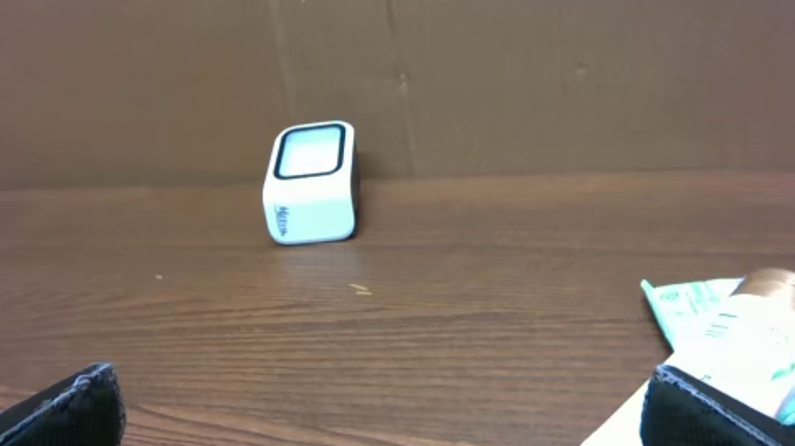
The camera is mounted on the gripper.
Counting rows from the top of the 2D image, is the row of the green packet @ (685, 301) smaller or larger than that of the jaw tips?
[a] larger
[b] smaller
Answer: [b] smaller
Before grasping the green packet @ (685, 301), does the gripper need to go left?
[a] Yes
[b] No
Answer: [b] No
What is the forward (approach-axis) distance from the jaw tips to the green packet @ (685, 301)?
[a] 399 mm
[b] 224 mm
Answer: [b] 224 mm
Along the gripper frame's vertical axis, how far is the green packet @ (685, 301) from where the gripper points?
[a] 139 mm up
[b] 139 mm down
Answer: [b] 139 mm down
